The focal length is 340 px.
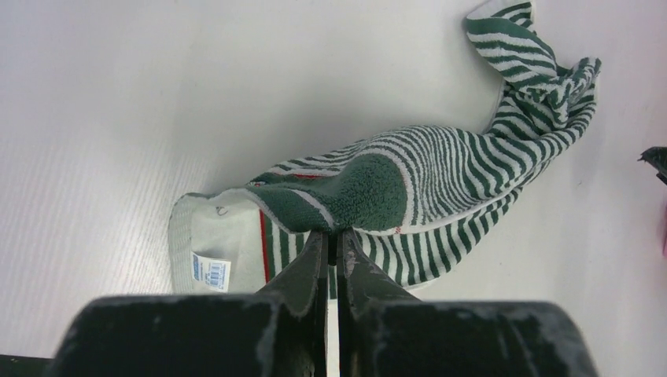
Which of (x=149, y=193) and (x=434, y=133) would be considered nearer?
(x=149, y=193)

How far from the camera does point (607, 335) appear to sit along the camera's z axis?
0.49 metres

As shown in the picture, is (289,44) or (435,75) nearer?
(289,44)

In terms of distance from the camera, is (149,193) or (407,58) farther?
(407,58)

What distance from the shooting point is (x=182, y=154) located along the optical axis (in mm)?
324

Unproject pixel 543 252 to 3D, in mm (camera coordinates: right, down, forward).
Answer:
(276, 85, 454)

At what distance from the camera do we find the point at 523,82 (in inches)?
15.47

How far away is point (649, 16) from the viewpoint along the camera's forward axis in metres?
0.52

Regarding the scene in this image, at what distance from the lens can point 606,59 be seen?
19.27 inches

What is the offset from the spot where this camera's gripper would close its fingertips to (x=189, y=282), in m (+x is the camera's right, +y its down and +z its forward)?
(-0.138, 0.068, 0.167)

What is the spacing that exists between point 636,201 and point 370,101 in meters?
0.45

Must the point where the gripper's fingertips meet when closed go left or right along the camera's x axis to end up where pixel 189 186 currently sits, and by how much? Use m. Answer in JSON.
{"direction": "left", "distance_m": 0.141}

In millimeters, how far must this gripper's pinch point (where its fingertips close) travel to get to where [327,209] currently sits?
13

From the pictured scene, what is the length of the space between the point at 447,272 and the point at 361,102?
220 millimetres

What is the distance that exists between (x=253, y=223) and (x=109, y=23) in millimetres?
225

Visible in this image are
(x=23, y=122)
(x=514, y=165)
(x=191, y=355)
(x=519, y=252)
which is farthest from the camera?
(x=519, y=252)

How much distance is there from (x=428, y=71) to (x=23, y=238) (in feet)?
1.42

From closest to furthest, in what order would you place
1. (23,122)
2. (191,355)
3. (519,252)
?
(191,355) < (23,122) < (519,252)

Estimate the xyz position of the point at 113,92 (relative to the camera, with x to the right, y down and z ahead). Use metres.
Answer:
(-0.205, -0.089, 0.307)

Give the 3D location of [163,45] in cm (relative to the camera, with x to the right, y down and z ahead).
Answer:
(-16.6, -13.6, 31.9)

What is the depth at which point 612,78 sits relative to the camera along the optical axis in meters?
0.49

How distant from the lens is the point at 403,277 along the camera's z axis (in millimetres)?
376

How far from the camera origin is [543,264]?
1.489 ft

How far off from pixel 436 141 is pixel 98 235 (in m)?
0.34

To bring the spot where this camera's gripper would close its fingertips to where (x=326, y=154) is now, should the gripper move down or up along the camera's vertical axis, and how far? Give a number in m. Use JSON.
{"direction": "up", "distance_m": 0.055}

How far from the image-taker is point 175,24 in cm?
32.3

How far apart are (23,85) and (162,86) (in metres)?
0.11
